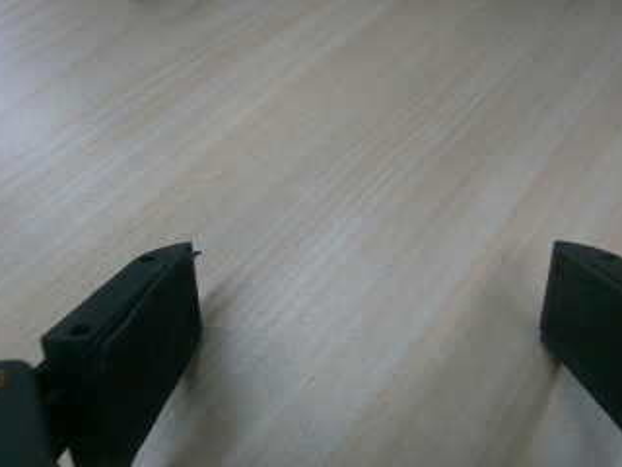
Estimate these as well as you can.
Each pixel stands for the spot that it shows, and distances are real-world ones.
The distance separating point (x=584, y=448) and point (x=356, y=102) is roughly 11.3 cm.
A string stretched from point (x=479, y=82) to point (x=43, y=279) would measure 14.5 cm.
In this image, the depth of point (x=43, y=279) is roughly 11.4 cm.
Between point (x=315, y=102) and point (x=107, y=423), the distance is 11.1 cm.
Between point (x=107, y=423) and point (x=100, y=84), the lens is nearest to point (x=107, y=423).
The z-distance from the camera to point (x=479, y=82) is 14.1 cm.
